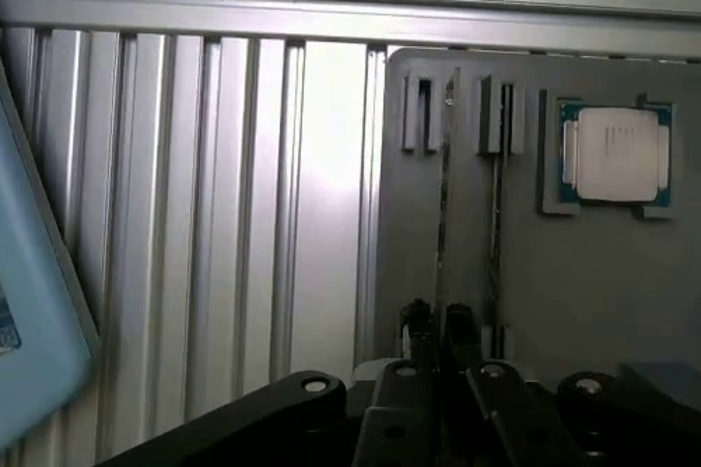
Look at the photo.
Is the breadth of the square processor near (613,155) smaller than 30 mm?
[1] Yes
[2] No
2
